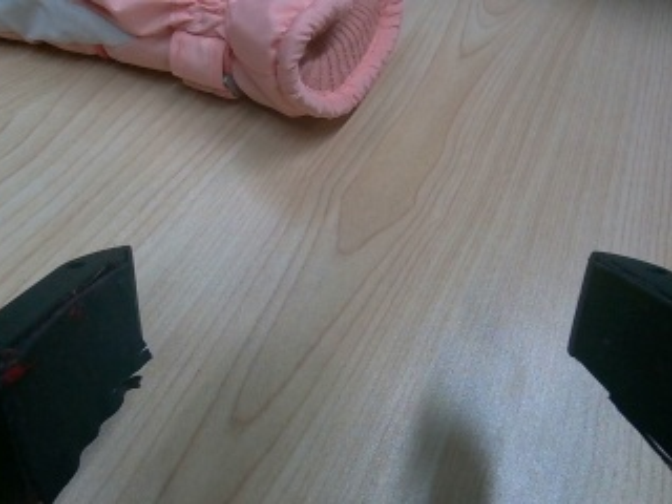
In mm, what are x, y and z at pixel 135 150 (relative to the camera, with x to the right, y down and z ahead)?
(-71, -36, 157)

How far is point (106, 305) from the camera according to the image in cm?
7.4

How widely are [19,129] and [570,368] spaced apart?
195mm

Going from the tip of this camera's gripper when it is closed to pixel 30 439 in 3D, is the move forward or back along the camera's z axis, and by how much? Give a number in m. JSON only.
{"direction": "back", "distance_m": 0.056}

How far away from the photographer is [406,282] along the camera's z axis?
13.8cm

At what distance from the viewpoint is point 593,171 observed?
17.6cm

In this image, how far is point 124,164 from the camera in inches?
6.01

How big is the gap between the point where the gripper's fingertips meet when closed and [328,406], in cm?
3.1

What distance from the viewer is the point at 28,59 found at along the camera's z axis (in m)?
0.180

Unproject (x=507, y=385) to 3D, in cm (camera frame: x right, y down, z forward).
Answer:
(4.5, 3.5, 12.3)

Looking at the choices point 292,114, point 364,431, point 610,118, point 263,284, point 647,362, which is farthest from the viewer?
point 610,118

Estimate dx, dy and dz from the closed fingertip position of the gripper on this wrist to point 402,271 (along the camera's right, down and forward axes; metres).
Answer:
(0.016, -0.002, 0.026)

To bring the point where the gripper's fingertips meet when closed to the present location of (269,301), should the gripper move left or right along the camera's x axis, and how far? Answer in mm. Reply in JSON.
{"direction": "left", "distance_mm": 23}

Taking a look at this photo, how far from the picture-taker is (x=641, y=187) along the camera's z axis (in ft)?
0.569

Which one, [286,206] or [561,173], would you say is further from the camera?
[561,173]

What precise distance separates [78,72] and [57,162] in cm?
5.2

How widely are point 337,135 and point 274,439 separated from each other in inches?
4.37

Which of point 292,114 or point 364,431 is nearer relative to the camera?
point 364,431

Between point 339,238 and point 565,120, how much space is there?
0.385 ft

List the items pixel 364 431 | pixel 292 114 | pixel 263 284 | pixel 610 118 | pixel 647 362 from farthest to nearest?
pixel 610 118
pixel 292 114
pixel 263 284
pixel 364 431
pixel 647 362

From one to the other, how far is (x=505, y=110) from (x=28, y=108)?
18.7cm

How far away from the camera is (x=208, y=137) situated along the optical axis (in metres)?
0.165

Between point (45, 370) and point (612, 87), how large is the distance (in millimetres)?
241

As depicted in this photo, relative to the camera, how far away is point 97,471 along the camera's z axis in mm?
99

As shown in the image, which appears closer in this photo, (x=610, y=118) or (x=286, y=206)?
(x=286, y=206)

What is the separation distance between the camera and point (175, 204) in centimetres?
14.5

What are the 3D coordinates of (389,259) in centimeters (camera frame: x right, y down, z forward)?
(1.6, 0.2, 14.2)
